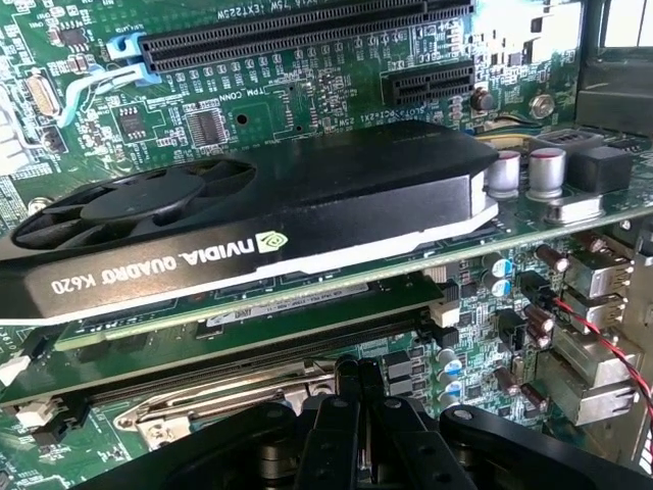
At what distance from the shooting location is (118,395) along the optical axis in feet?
0.500

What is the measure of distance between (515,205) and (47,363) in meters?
0.139

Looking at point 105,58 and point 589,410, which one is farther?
point 589,410

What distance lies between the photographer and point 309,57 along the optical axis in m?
0.116

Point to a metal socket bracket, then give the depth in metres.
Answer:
(236, 392), 0.163 metres

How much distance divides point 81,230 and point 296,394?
0.117 meters

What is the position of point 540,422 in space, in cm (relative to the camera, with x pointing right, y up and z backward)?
(11.5, -9.2, -21.3)

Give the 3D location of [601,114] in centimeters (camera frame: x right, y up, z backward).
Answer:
(7.9, 3.9, -11.4)

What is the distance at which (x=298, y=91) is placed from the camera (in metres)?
0.120

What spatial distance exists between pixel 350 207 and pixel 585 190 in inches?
1.99

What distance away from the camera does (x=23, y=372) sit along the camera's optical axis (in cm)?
12.2

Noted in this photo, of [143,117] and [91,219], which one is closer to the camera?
[91,219]

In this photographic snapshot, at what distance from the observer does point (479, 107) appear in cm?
12.8

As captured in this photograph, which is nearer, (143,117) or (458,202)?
(458,202)

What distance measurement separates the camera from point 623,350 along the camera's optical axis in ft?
0.526

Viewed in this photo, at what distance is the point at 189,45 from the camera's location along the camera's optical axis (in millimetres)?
101

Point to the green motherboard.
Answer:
(307, 113)

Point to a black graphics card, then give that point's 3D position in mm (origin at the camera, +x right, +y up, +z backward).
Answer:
(246, 218), at (-12, 5, -61)

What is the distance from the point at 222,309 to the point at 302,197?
2.2cm

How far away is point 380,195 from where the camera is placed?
63mm
